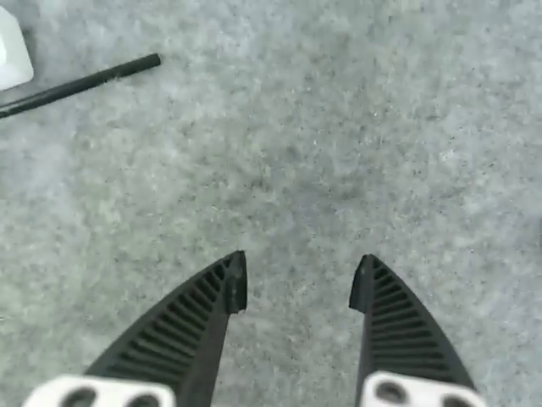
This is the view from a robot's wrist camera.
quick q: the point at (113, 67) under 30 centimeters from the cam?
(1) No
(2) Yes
(2)
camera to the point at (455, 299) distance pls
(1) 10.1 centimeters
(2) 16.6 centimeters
(2)
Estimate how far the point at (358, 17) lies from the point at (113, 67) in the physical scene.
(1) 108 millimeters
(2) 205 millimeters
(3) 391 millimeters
(1)
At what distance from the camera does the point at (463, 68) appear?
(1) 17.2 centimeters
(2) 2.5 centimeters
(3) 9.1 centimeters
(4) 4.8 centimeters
(1)
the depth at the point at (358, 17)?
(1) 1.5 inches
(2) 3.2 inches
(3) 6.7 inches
(3)
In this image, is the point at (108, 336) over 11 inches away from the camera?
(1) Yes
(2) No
(2)
